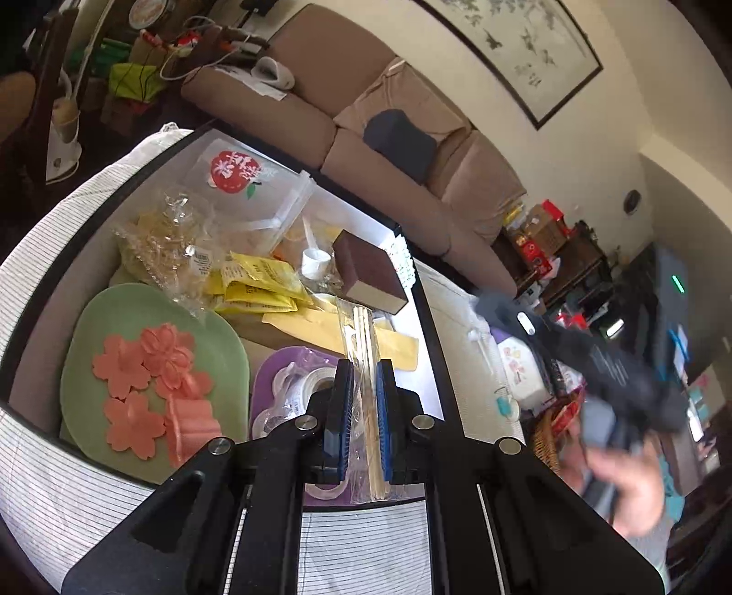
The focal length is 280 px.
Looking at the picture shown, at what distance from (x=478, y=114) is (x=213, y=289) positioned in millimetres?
1872

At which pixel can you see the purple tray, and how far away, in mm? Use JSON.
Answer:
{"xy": [270, 371], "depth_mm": 203}

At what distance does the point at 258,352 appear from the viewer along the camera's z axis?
8.62 inches

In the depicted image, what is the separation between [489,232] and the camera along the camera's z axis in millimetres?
1642

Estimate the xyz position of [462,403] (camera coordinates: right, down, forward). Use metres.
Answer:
(0.168, 0.184, 0.432)

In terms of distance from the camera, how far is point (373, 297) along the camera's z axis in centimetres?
28.9

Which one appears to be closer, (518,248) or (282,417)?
(282,417)

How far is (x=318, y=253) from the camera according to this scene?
0.888 feet

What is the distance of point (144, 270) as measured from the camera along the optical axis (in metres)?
0.155

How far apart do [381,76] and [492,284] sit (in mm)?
1201

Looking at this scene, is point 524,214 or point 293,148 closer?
point 293,148

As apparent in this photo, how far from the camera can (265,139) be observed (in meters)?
0.790

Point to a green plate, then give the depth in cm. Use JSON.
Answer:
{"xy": [156, 375], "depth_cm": 14.4}

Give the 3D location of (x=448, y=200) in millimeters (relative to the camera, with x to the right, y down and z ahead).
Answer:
(484, -542, 1503)

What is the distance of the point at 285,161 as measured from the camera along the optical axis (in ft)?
0.971

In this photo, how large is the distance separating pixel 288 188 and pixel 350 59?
4.256 feet

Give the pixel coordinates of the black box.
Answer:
(428, 298)

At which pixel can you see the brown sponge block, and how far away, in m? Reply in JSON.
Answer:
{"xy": [371, 275], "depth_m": 0.295}

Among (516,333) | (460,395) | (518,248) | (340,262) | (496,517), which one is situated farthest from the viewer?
(518,248)

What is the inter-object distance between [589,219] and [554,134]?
3.529ft

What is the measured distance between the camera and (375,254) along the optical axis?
336 millimetres
